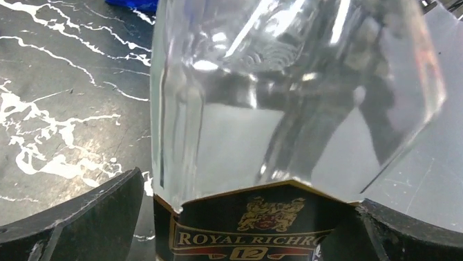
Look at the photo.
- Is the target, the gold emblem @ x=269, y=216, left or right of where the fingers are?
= right
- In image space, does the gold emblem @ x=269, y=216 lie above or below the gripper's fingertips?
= below
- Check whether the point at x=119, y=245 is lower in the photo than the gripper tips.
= yes
